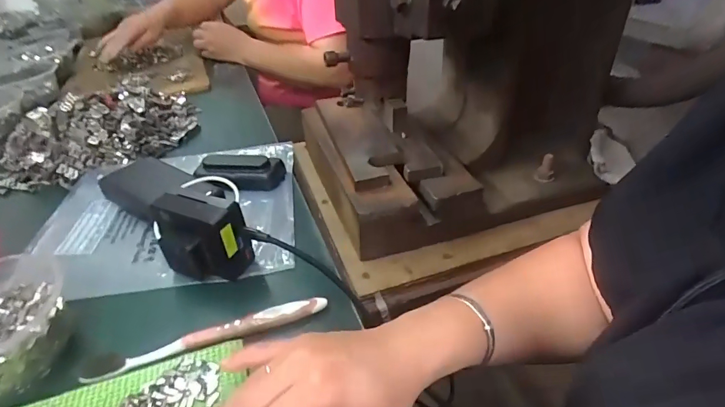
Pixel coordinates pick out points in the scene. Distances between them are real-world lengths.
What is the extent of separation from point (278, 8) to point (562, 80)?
24.80 inches

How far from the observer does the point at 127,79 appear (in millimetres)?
815

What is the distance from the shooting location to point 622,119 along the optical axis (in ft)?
1.651

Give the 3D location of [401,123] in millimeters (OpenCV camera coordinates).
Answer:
(39, -80, 420)

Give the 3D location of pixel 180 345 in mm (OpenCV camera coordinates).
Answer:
(-140, 110, 321)

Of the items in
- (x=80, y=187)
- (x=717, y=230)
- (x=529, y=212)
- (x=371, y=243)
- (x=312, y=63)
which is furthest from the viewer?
(x=312, y=63)

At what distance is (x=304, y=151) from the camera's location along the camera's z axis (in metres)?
0.588

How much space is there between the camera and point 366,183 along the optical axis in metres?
0.395

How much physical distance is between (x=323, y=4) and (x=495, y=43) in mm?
386

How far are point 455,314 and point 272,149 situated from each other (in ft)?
1.182

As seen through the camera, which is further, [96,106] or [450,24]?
[96,106]

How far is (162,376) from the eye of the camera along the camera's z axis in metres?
0.295

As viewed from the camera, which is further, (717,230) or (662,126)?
(662,126)

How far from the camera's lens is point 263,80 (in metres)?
1.032

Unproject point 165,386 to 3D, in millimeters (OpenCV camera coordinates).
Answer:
(-136, 126, 288)

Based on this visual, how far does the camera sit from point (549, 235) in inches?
16.78

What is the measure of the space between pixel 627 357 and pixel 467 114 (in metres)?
0.333

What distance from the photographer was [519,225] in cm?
43.9

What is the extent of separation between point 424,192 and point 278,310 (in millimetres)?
177

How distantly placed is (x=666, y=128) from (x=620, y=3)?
0.160 meters

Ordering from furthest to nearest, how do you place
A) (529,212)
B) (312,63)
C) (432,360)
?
(312,63) → (529,212) → (432,360)

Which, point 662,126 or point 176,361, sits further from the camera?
point 662,126

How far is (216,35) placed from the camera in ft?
3.017
